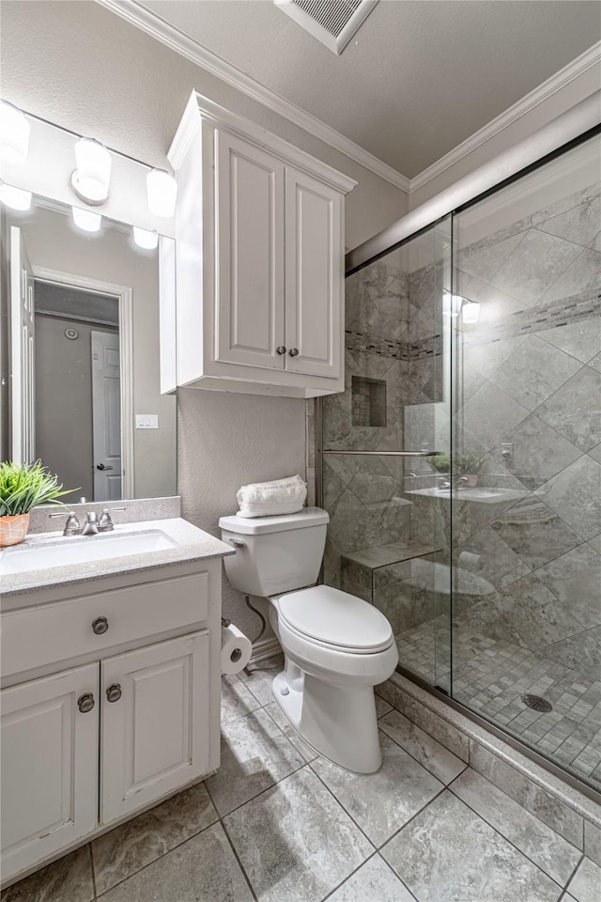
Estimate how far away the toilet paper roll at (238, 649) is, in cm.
120.6
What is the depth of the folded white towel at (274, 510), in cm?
167.1
